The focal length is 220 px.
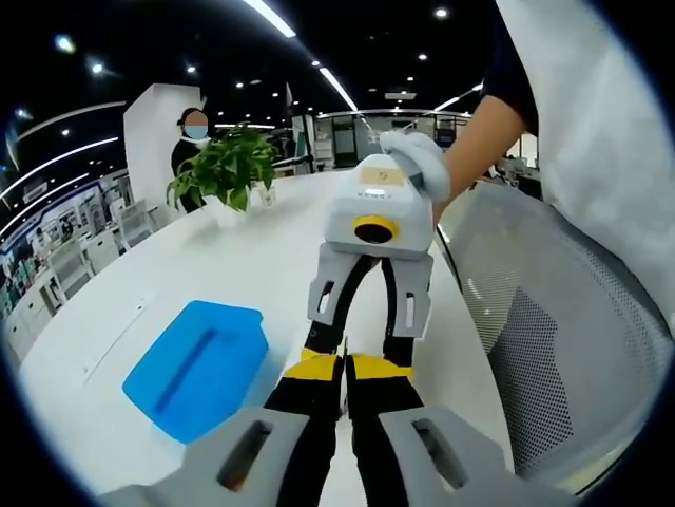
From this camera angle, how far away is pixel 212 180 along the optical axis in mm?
556

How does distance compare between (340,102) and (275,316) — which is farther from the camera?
(340,102)

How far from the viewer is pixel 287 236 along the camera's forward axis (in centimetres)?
55.9

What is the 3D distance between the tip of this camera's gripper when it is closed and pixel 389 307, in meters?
0.059

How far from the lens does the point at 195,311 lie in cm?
24.3

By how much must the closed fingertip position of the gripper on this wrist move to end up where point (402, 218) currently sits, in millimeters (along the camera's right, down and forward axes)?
(30, -78, 3)

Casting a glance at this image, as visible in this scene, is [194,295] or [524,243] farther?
[194,295]

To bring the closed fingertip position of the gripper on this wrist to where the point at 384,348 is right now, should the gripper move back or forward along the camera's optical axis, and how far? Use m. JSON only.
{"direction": "forward", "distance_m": 0.032}

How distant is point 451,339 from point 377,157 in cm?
21.5

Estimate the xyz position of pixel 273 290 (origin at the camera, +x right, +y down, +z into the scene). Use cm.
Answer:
(-11.2, 6.0, 35.0)

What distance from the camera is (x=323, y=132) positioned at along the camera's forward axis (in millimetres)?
4988

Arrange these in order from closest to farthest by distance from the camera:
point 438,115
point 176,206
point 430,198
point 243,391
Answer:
point 430,198 < point 243,391 < point 176,206 < point 438,115

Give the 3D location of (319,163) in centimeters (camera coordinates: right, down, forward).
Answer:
(-58.4, -230.8, 532.2)

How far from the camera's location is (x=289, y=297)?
33.1 cm

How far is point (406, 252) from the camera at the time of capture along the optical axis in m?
0.151

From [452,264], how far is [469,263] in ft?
0.103

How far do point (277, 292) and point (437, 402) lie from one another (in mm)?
279

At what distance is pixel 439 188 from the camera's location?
125mm

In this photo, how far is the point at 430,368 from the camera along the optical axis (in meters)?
0.197

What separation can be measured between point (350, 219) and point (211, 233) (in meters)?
0.698

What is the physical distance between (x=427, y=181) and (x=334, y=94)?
5.577 metres

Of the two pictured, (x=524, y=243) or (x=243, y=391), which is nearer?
(x=243, y=391)

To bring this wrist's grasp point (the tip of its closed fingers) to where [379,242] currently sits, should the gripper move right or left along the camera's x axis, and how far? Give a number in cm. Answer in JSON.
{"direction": "right", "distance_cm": 1.9}

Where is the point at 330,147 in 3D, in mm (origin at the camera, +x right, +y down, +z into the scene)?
(-286, -2679, 5152)

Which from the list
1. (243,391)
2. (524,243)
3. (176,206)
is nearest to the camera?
(243,391)

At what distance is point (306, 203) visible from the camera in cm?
84.5

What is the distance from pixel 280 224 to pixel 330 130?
527.1cm
